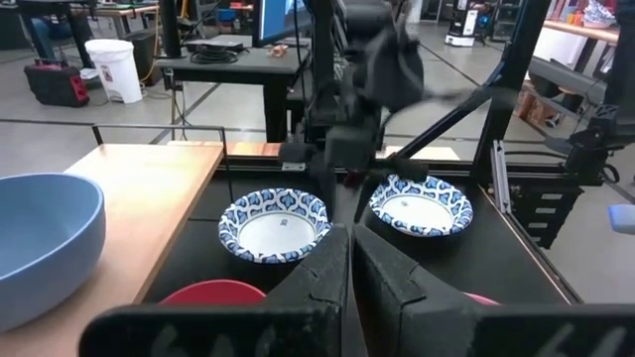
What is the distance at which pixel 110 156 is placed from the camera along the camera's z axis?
47.1 centimetres

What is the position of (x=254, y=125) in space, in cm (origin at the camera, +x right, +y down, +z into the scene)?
(-61.4, -52.6, 299.7)

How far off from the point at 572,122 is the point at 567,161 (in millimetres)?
2841

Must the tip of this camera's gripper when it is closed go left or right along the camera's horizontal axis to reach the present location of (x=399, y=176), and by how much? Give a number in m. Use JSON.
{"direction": "right", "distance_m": 0.085}

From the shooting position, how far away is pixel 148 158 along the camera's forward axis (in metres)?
0.470

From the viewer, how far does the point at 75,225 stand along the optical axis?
0.306 metres

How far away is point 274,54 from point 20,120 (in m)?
3.312

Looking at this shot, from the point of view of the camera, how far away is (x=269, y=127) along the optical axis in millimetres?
1105

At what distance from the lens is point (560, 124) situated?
120.32 inches

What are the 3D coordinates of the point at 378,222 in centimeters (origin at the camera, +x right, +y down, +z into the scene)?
(10.8, 7.6, 59.7)

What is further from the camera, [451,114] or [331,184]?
[451,114]

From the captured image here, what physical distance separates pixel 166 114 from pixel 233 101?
698mm

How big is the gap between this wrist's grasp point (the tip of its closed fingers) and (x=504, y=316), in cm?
7.5

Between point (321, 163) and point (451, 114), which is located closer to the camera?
point (321, 163)

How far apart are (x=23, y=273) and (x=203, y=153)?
0.307m

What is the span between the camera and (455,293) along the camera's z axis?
0.204 feet

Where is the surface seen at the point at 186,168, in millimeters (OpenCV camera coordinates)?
(-189, -19, 450)

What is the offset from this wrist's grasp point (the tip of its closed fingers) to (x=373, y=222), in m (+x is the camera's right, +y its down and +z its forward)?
(0.088, 0.057, 0.487)

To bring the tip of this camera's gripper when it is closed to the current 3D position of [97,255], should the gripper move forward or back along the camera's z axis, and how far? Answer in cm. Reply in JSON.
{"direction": "forward", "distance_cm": 14.4}

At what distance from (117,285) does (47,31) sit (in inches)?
186.20

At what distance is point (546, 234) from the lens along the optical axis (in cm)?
79.1

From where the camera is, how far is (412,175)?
38.5 centimetres

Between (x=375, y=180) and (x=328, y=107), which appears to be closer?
(x=375, y=180)

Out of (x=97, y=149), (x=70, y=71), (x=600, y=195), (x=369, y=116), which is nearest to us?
(x=369, y=116)

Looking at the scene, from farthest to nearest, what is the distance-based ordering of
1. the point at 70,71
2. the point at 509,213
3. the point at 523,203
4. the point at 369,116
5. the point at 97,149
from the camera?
the point at 70,71, the point at 523,203, the point at 509,213, the point at 97,149, the point at 369,116

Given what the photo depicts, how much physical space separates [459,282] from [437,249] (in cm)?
7.1

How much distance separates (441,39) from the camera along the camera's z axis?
5388 mm
